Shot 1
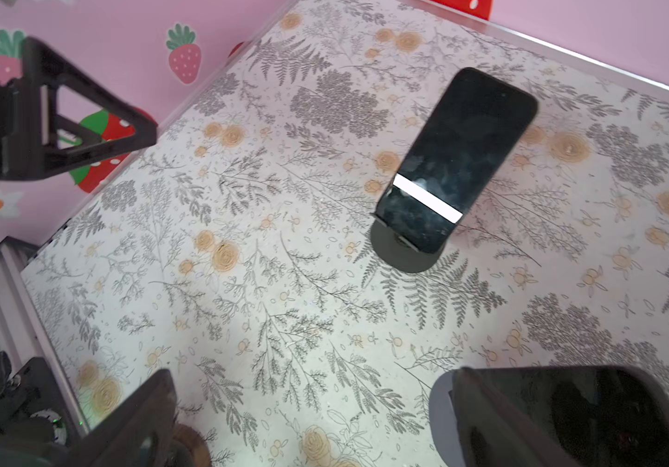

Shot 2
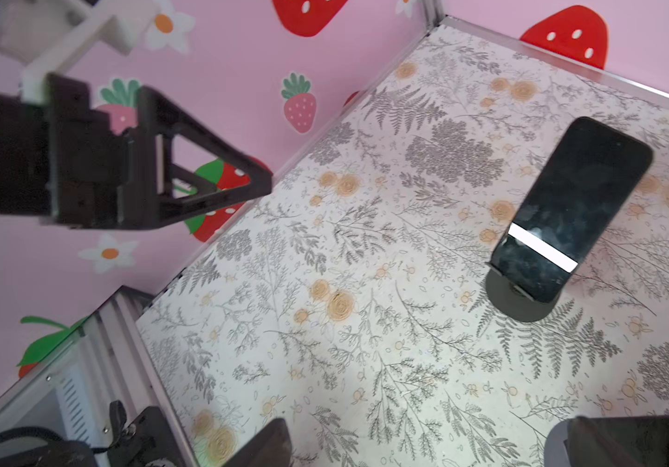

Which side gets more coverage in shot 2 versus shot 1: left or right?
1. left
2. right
1
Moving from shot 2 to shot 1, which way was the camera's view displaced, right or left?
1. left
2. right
2
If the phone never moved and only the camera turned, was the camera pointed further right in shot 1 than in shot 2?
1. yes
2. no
1
